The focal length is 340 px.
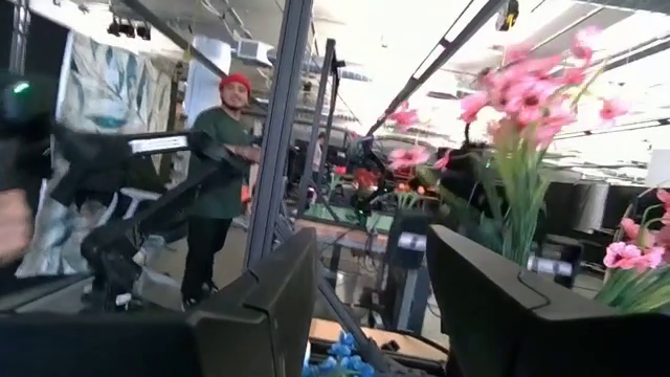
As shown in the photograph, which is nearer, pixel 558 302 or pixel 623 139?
pixel 558 302

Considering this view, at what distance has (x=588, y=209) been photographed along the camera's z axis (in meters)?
4.828

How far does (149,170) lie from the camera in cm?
250.4

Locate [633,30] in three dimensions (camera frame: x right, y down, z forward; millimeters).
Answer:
(2886, -1506, 3236)

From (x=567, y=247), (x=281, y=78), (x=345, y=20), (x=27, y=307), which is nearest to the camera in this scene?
(x=567, y=247)

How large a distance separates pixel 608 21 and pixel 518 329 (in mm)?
4375

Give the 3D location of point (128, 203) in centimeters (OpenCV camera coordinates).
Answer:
(-131.9, 10.4, 215.7)

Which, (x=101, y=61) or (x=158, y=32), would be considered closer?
(x=101, y=61)

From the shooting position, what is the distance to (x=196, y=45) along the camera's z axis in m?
4.682

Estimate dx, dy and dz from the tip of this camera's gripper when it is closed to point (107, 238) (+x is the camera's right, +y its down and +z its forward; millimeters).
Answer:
(-374, 63, 430)

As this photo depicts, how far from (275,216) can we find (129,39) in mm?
4475

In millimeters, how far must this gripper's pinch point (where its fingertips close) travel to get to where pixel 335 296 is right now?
462

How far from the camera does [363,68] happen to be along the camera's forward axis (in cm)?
453.7

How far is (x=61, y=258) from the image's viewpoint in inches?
91.63

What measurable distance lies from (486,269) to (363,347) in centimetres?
51.5

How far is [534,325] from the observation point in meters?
0.057

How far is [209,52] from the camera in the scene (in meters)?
4.924

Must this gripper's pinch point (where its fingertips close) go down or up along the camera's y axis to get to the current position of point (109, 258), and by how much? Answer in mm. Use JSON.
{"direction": "down", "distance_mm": 96}

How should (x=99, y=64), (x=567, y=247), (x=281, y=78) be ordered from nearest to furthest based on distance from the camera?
(x=567, y=247) → (x=281, y=78) → (x=99, y=64)

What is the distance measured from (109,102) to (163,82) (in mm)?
614

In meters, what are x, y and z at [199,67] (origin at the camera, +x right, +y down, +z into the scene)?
(-1.925, -1.712, 4.818)

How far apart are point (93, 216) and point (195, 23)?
315.9cm

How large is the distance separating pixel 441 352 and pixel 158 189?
2459 millimetres

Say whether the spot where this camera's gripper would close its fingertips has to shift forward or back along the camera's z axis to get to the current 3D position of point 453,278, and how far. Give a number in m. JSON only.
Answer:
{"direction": "back", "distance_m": 0.024}

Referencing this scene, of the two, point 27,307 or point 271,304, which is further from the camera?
point 27,307

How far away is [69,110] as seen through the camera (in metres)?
2.197

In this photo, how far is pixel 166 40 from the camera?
4.291 m
